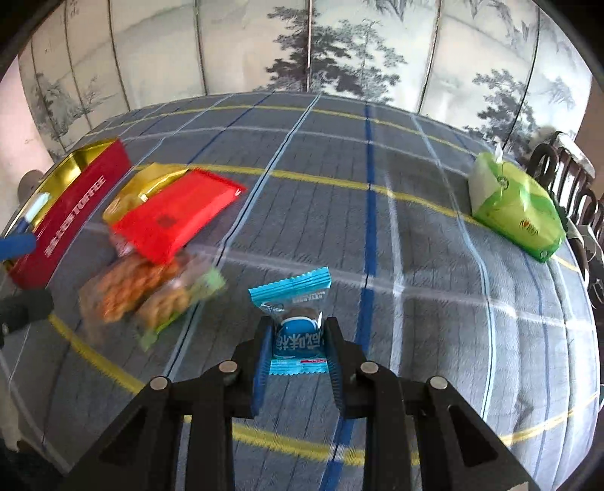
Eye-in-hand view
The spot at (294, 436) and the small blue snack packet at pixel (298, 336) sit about 5.7 cm from each other.
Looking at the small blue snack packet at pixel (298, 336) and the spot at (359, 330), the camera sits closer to the small blue snack packet at pixel (298, 336).
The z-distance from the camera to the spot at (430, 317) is 13.4 cm.
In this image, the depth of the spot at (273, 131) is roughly 28.5 cm.
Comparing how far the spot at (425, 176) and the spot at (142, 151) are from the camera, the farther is the spot at (142, 151).
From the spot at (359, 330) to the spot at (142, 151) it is 38.6 cm.
